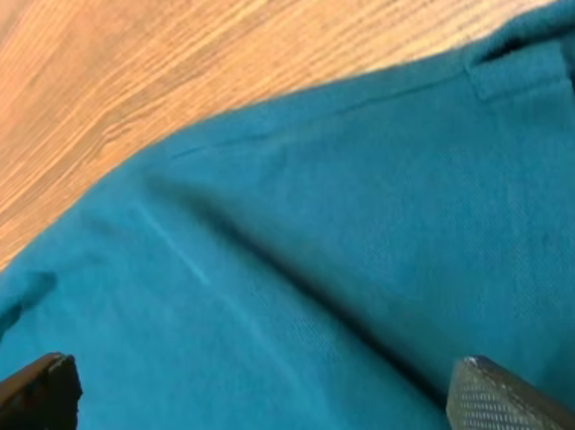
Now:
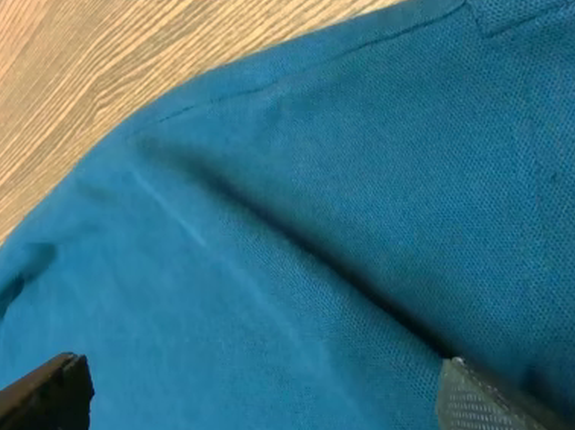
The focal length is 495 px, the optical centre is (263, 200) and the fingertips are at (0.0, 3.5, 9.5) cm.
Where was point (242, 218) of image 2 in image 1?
[246, 259]
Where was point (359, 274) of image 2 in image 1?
[358, 320]
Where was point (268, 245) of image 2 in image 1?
[271, 287]
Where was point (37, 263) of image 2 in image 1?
[36, 291]
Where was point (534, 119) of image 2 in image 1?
[527, 181]
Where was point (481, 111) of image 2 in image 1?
[478, 171]
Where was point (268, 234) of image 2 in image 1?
[271, 277]
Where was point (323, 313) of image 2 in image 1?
[322, 357]
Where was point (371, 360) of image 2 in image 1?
[368, 406]
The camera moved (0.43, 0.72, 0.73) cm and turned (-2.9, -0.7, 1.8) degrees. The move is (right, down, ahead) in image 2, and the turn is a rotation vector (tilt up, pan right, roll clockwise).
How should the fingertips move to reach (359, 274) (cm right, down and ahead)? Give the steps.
Match in image 1: (358, 320)
Lens distortion: small
With the camera's turn undone = (358, 320) rotated by (2.9, 0.7, -1.8) degrees = (367, 291)
Disparity in y = 291 - 274 = 17 px
Pixels from centre = 291 - 200 = 91 px
Depth = (focal length × move down - pixels from centre × move ahead) / disparity = (495 × 0.72 - 91 × 0.73) / 17 = (356.4 - 66.43) / 17 = 289.97 / 17 = 17.1 cm
Right of the camera = (x - centre x) × depth / focal length = (359 - 263) × 17.1 / 495 = 3.3 cm
Down from the camera = (y - centre y) × depth / focal length = (274 - 200) × 17.1 / 495 = 2.6 cm
Offset = (right, down, depth) - fingertips = (3.3, 2.6, 17.1) - (0.0, 3.5, 9.5) = (3.3, -0.9, 7.6) cm
Would closing now pinch that exact spot? no
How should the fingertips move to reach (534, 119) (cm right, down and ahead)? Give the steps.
Match in image 1: (527, 181)
Lens distortion: small
With the camera's turn undone = (527, 181) rotated by (2.9, 0.7, -1.8) degrees = (535, 147)
Disparity in y = 147 - 119 = 28 px
Pixels from centre = 147 - 200 = -53 px
Depth = (focal length × move down - pixels from centre × move ahead) / disparity = (495 × 0.72 - (-53) × 0.73) / 28 = (356.4 - (-38.69)) / 28 = 395.09 / 28 = 14.1 cm
Right of the camera = (x - centre x) × depth / focal length = (534 - 263) × 14.1 / 495 = 7.7 cm
Down from the camera = (y - centre y) × depth / focal length = (119 - 200) × 14.1 / 495 = -2.3 cm
Offset = (right, down, depth) - fingertips = (7.7, -2.3, 14.1) - (0.0, 3.5, 9.5) = (7.7, -5.8, 4.6) cm
Would closing now pinch that exact spot? no
